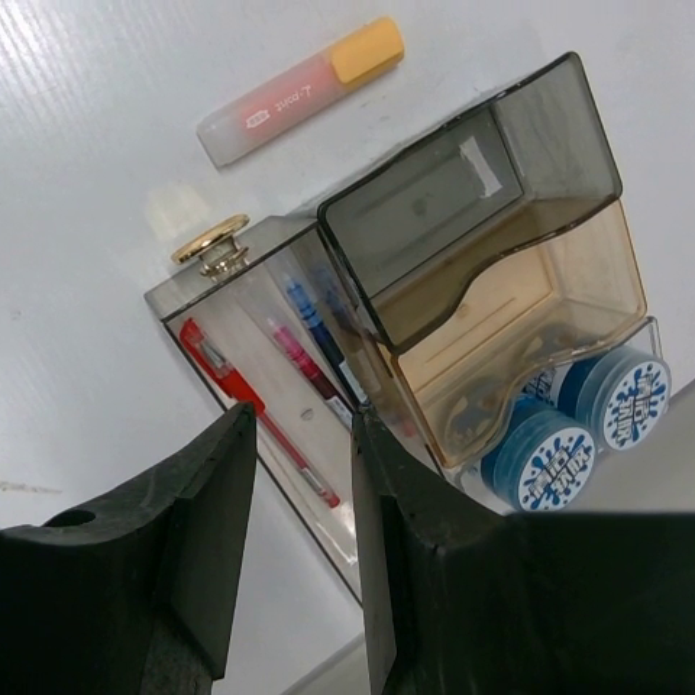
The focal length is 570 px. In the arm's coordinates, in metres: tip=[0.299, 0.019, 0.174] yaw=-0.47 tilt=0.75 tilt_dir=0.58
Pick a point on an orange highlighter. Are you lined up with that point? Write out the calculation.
Orange highlighter: at (300, 90)
Spot straight below the gripper: (183, 312)
Error right in the picture ≈ 0.060 m
Error up in the picture ≈ 0.109 m
Picture right, in the arm's axes = (cos(yaw), sin(yaw)) = (cos(-0.47), sin(-0.47)) = (0.892, -0.453)
Picture up, in the arm's axes = (-sin(yaw), cos(yaw)) = (0.453, 0.892)
Move = error right × picture right + error up × picture up = 0.060 × (0.892, -0.453) + 0.109 × (0.453, 0.892) = (0.103, 0.070) m
Target = tip + move = (0.299, 0.019) + (0.103, 0.070) = (0.402, 0.089) m
Distance to move = √(0.103² + 0.070²) = 0.125 m
Lined up (within 0.02 m)? 0.125 ≥ 0.02, so no
